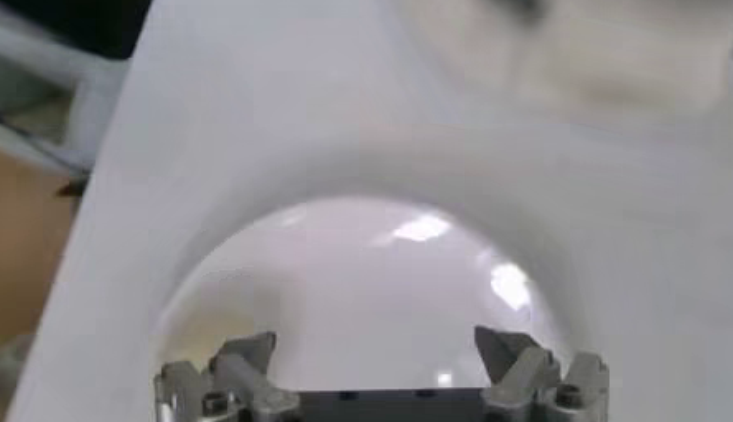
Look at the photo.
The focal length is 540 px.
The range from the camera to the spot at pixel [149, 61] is 424 mm.
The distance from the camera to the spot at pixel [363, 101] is 425 mm.
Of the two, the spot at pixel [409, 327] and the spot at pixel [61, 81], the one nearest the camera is the spot at pixel [409, 327].
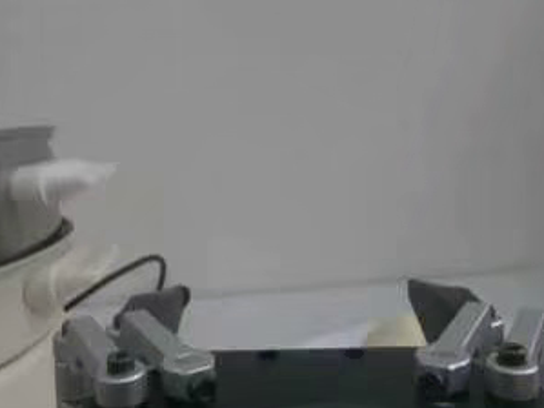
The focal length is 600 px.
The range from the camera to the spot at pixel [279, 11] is 664 mm.
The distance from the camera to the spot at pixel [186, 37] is 671 mm.
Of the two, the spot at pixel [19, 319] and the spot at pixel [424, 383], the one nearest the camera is the spot at pixel [424, 383].
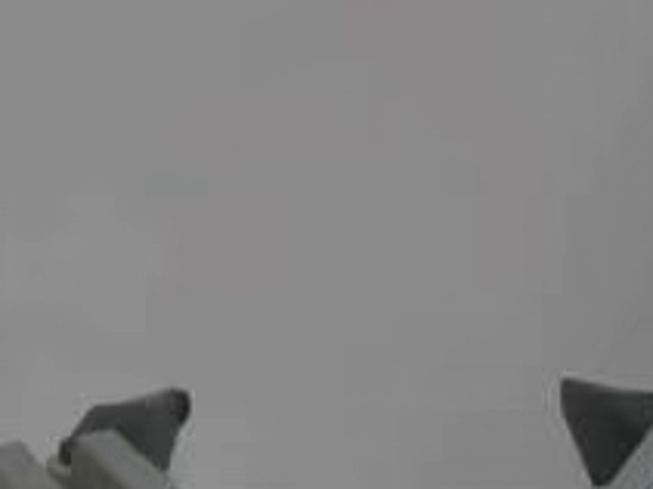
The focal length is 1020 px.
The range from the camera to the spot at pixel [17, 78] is 537 mm.
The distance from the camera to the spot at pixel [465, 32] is 560 mm.
